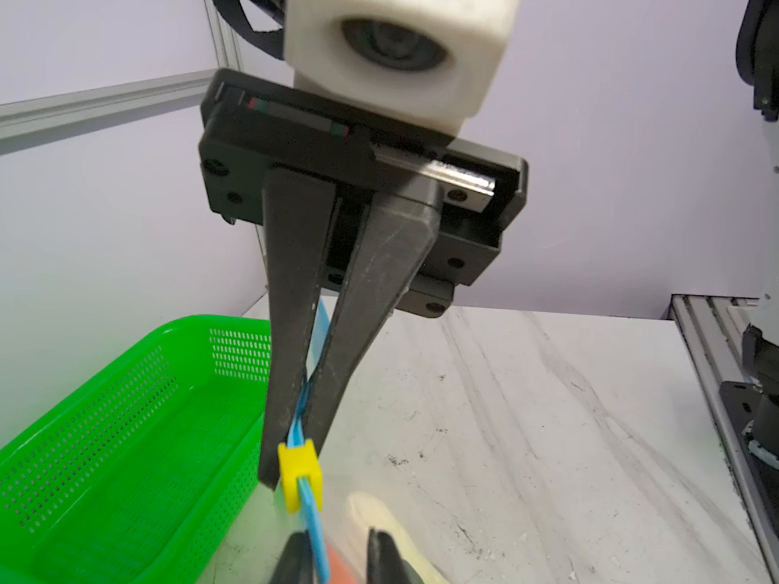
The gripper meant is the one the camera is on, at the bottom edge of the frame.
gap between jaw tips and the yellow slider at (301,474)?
About 25 mm from the yellow slider at (301,474).
